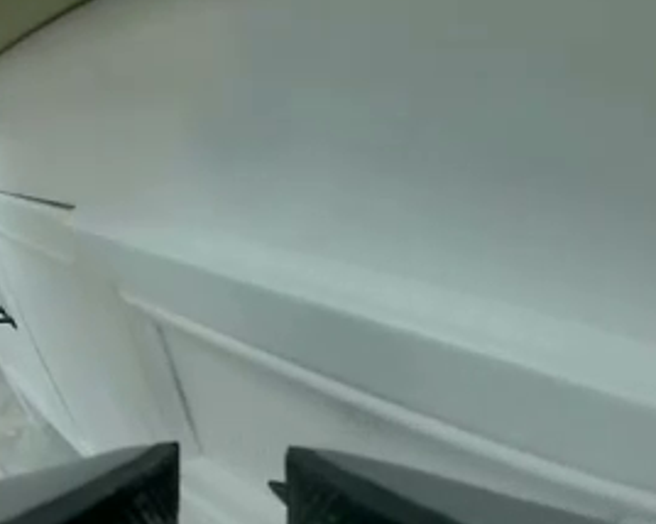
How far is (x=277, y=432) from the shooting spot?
0.148 m

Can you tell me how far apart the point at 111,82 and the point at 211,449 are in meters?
0.192

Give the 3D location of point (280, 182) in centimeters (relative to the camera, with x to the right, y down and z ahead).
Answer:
(-1.2, -2.1, 9.6)

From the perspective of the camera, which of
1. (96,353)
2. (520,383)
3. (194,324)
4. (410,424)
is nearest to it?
(520,383)

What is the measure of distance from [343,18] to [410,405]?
0.096 m

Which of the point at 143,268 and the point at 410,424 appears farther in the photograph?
the point at 143,268

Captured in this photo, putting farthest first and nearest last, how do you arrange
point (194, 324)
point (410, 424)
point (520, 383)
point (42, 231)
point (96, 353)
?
point (96, 353)
point (42, 231)
point (194, 324)
point (410, 424)
point (520, 383)

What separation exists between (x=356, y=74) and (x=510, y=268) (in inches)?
2.03

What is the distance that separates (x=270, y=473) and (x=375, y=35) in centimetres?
18.6

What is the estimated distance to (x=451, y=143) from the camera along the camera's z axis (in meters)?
0.072

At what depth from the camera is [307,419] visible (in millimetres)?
132

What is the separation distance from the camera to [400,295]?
0.300 ft

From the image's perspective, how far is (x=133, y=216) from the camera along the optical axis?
133 mm

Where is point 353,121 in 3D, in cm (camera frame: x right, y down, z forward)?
(0.6, -3.1, 7.9)

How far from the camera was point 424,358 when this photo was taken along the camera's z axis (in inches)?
3.61

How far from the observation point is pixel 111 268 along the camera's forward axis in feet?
0.480

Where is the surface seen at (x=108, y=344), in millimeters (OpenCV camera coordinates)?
(-136, 52, 201)

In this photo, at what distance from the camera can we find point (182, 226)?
0.121m

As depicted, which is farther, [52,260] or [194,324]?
[52,260]

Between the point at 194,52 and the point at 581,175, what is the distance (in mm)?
97

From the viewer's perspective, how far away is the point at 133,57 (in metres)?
0.101

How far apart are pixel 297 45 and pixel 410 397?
9.3cm

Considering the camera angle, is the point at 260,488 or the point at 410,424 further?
the point at 260,488
